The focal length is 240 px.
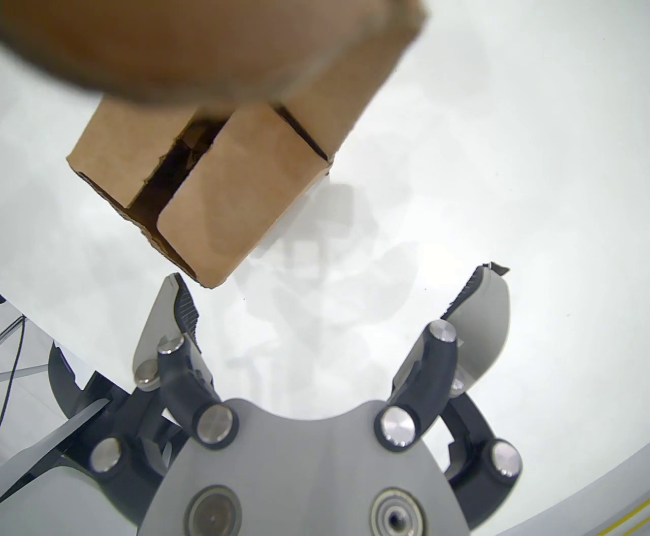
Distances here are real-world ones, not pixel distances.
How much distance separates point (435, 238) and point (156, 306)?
17.8 cm

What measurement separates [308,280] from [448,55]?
0.180 meters

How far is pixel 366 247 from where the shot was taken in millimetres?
185

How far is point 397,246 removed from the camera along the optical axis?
0.602 feet

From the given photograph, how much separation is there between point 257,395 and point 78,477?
29.2cm

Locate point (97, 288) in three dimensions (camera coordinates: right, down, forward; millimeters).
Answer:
(-188, 24, 213)

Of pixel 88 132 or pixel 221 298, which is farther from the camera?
pixel 221 298

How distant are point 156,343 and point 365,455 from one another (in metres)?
0.075

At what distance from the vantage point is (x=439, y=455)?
248mm

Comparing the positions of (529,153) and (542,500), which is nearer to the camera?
(529,153)

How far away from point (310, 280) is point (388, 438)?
0.147 m

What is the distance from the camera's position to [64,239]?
0.200m

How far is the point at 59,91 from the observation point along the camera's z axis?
0.536 feet

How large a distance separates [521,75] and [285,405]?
12.75 inches

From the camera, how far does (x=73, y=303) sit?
0.220m

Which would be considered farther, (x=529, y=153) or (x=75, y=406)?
(x=75, y=406)

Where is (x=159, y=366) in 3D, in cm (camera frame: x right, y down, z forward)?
(-4.7, 3.3, 7.6)

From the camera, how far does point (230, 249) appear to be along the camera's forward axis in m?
0.107

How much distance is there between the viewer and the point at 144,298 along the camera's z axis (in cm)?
21.2

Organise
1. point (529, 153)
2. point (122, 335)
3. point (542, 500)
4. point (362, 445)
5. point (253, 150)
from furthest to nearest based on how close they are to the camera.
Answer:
point (542, 500) → point (122, 335) → point (529, 153) → point (253, 150) → point (362, 445)

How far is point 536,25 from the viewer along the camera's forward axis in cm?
13.1

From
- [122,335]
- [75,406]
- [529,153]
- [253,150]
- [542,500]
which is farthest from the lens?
[75,406]

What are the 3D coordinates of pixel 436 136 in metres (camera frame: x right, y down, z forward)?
(0.085, -0.084, 0.158)
